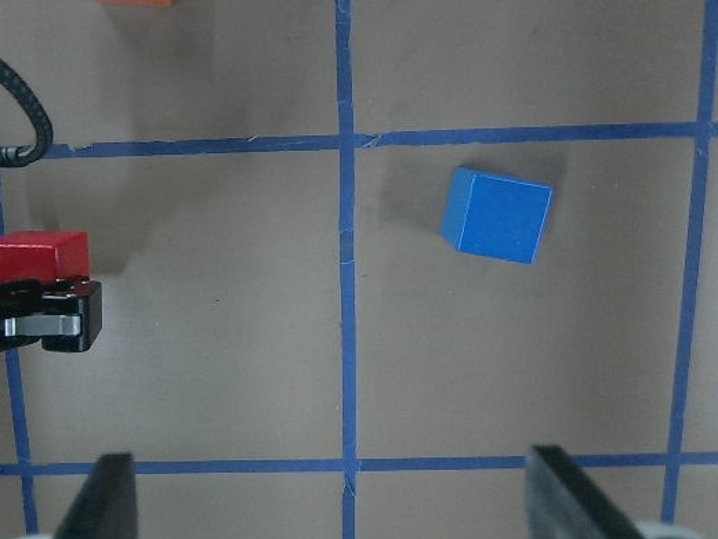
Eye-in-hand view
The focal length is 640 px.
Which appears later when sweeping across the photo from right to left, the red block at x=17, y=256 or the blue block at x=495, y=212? the red block
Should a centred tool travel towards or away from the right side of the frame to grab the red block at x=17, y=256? away from
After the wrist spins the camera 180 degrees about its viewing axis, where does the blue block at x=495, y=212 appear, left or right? left
